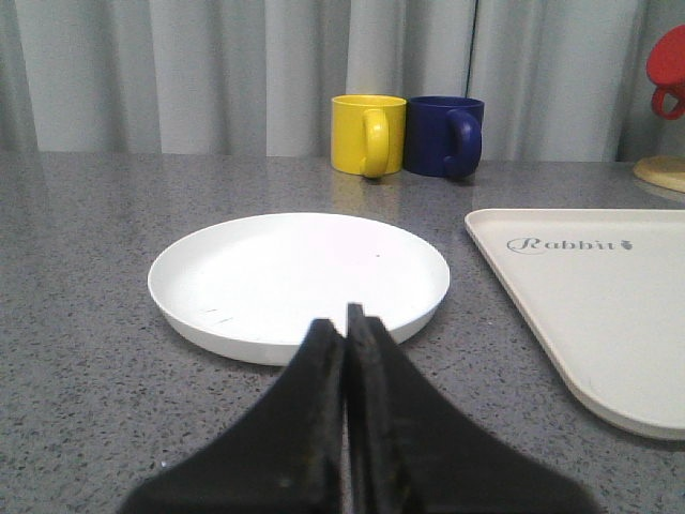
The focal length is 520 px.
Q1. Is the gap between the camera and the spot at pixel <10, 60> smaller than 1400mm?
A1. Yep.

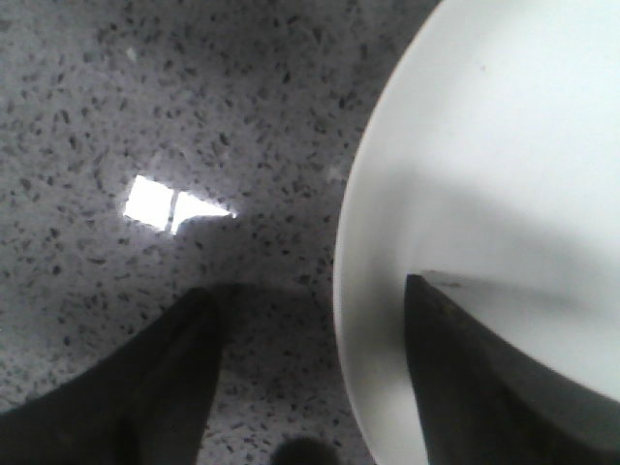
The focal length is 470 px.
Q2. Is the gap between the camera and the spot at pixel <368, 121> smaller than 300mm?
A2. Yep.

